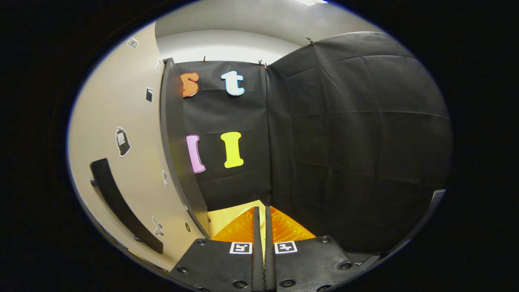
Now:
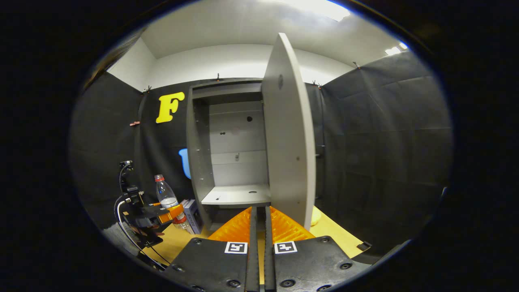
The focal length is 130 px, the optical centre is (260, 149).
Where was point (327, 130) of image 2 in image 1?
[271, 114]
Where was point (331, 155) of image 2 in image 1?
[277, 142]
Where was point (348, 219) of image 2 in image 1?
[306, 214]
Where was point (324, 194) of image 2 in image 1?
[274, 187]
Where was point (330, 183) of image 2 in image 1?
[279, 173]
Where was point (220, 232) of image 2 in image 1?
on the gripper
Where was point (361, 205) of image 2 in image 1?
[318, 200]
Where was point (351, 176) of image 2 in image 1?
[302, 166]
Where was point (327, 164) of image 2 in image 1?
[273, 152]
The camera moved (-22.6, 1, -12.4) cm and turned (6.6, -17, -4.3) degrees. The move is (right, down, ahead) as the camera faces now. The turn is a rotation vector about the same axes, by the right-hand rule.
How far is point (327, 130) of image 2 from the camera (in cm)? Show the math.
Match in image 1: (271, 114)
Lens distortion: too large to triangulate
Estimated depth ≈ 113.2 cm
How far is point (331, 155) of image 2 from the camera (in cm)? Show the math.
Match in image 1: (277, 142)
Lens distortion: too large to triangulate
Estimated depth ≈ 108.8 cm
